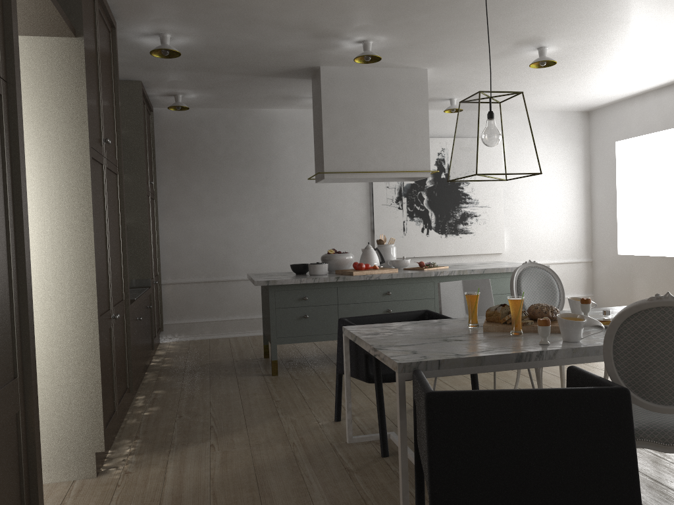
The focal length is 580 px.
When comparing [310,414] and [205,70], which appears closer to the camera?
[310,414]

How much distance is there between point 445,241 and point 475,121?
4124 millimetres

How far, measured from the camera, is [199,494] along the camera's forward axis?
2.39m

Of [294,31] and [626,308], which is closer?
[626,308]

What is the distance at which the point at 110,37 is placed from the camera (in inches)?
136

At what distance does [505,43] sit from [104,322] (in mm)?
3308

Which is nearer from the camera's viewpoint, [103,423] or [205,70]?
[103,423]

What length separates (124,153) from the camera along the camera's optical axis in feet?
15.9

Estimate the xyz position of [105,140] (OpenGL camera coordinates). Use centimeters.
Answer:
(-120, 58, -302)

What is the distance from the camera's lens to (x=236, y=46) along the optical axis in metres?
4.07

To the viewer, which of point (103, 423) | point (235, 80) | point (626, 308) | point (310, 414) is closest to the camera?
point (626, 308)

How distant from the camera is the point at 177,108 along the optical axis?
5.39 m

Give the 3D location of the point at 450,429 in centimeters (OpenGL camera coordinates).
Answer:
(31, -49, -162)

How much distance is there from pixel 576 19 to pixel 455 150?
1.83 metres

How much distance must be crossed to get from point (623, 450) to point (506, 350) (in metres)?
0.64

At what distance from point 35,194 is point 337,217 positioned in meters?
4.02

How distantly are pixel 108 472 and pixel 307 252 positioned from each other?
3811mm

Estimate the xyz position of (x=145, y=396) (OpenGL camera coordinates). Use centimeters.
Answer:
(-127, -96, -389)

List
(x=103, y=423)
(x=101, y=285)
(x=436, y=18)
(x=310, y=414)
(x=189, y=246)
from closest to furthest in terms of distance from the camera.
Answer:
1. (x=103, y=423)
2. (x=101, y=285)
3. (x=310, y=414)
4. (x=436, y=18)
5. (x=189, y=246)

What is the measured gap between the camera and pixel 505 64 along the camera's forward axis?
478 cm

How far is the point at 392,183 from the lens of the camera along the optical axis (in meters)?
6.39

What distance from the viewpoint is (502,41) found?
4.18m

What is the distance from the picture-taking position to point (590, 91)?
19.2ft
